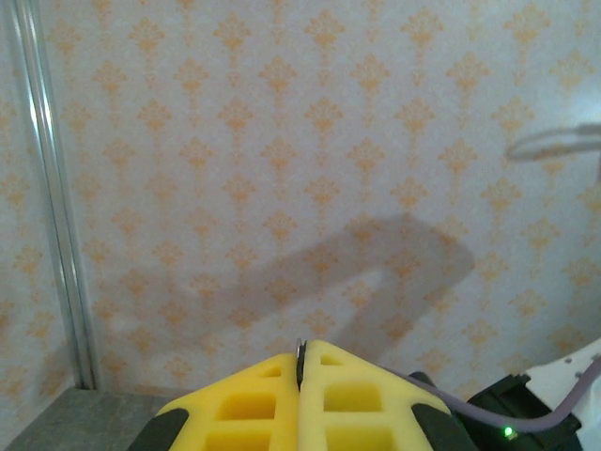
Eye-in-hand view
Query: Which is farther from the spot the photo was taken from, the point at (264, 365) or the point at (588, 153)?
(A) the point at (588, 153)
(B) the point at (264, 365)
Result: A
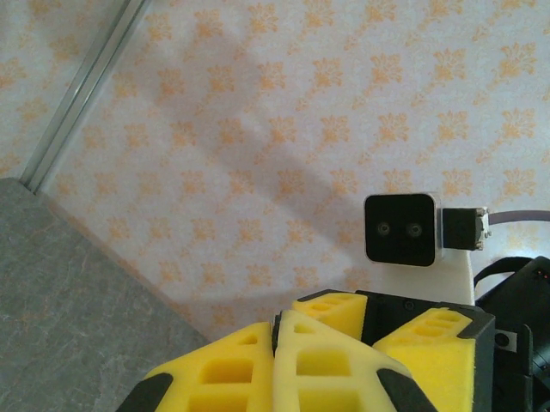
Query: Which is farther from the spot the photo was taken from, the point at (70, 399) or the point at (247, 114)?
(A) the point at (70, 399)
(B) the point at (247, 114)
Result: B
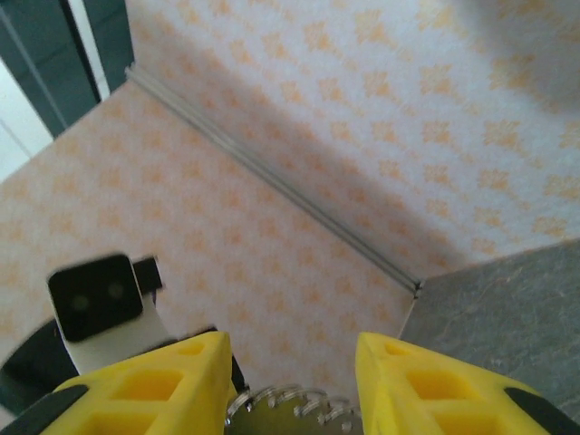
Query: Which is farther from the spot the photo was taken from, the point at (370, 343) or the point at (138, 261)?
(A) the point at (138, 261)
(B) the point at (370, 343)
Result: A
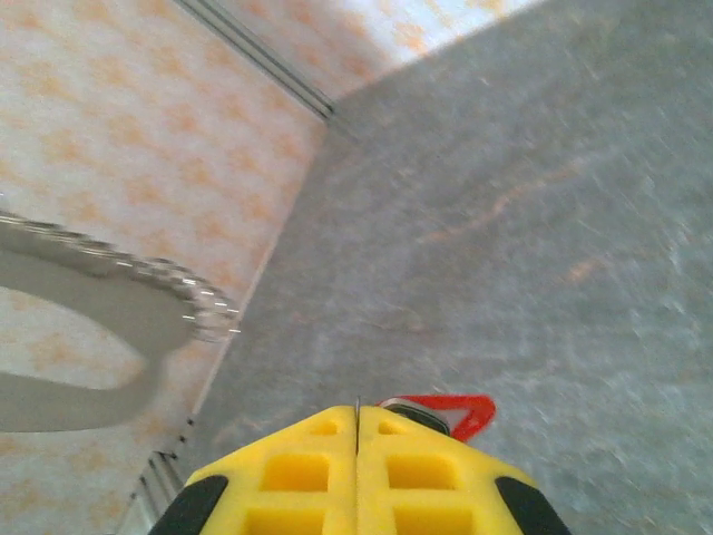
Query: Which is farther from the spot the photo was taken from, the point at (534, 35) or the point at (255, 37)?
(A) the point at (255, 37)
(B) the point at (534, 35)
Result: A
